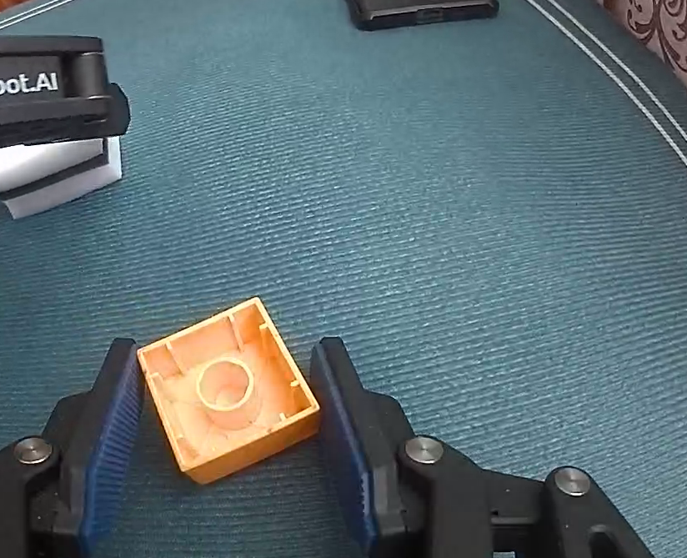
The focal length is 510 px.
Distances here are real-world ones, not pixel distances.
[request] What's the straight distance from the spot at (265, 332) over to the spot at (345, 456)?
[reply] 1.5 inches.
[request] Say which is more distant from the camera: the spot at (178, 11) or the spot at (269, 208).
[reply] The spot at (178, 11).
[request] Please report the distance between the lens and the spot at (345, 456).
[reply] 3.6 inches.
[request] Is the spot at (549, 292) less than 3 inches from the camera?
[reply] Nope.
